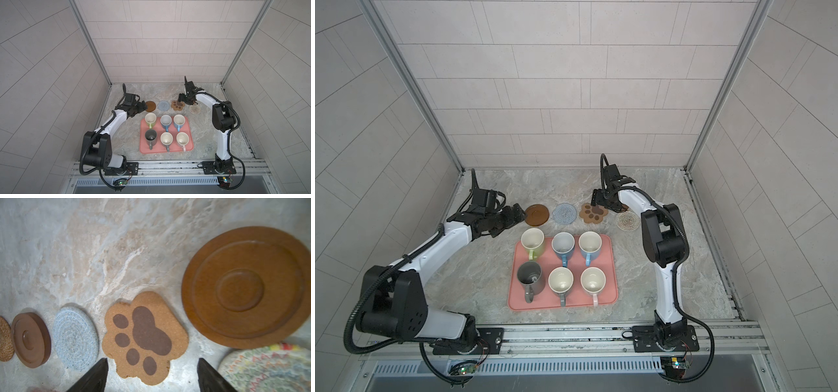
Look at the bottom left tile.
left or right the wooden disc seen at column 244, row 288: Right.
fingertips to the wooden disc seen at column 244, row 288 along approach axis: 42 mm.
